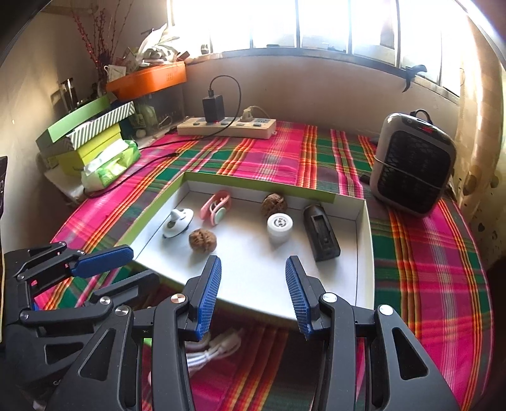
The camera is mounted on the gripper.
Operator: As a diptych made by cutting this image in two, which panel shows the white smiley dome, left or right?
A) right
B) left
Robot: B
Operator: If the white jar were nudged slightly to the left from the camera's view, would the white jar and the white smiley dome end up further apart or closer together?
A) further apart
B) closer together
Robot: B
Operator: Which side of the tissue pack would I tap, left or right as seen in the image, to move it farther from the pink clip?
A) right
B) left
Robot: A
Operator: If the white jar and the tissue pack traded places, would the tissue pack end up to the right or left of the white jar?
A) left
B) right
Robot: B
